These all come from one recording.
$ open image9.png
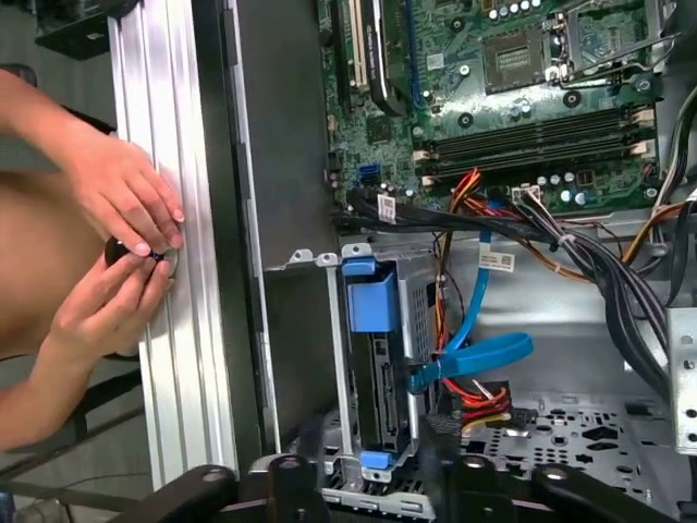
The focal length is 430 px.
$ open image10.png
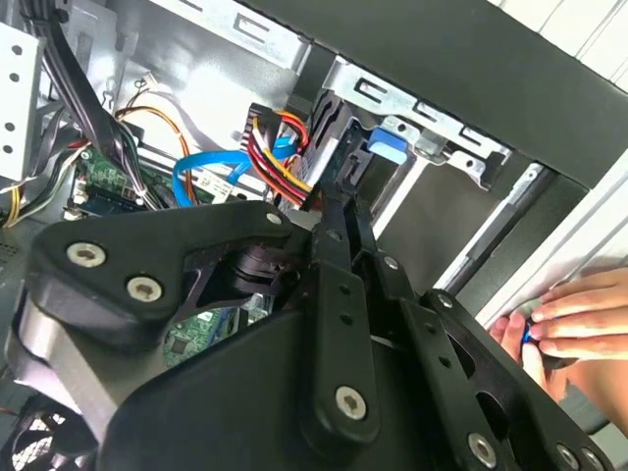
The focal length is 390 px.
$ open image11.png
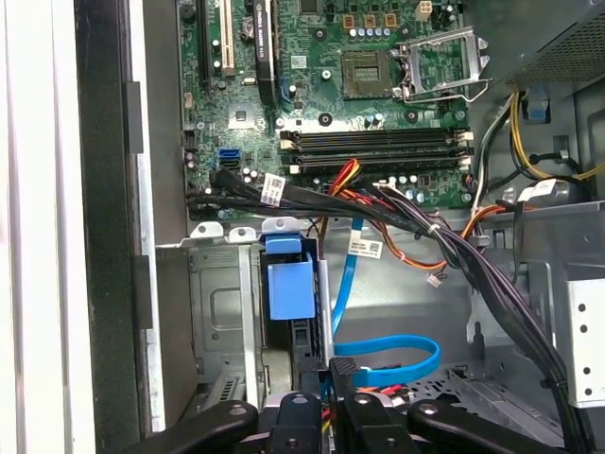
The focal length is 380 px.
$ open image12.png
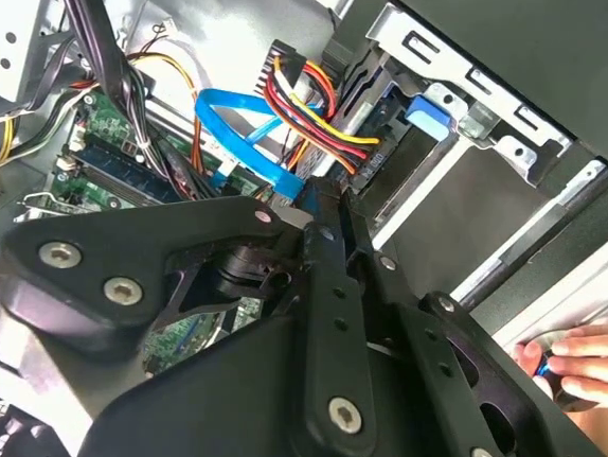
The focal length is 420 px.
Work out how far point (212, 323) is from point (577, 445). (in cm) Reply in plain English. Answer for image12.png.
About 29.0 centimeters apart.
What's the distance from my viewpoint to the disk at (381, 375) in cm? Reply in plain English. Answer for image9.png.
Around 23.7 centimeters.
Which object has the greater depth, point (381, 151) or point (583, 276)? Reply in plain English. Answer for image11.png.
It's point (381, 151).
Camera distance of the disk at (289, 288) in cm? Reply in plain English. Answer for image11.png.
Estimated at 17.6 centimeters.
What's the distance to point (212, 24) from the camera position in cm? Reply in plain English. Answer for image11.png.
About 31.3 centimeters.
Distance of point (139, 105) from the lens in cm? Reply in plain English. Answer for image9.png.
Depth: 50.7 centimeters.
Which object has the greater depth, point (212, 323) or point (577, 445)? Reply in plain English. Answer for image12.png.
Point (212, 323) is farther.
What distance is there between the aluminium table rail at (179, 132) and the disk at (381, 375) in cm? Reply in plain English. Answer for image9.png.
Approximately 38.8 centimeters.
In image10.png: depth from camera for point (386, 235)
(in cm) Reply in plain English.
Close to 32.0 centimeters.
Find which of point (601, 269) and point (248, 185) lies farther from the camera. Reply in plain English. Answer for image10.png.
The farther one is point (601, 269).
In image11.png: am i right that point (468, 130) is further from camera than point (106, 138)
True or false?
true
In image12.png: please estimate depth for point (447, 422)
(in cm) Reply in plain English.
Close to 6.9 centimeters.
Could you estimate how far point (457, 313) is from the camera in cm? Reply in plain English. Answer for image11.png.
About 33.8 centimeters from the camera.
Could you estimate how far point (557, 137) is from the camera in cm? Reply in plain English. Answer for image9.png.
30.6 centimeters.
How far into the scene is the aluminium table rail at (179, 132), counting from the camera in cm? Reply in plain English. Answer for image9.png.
It's 48.7 centimeters away.
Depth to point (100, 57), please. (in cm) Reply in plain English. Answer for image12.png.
Somewhere near 18.5 centimeters.
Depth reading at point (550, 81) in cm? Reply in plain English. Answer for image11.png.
29.8 centimeters or so.
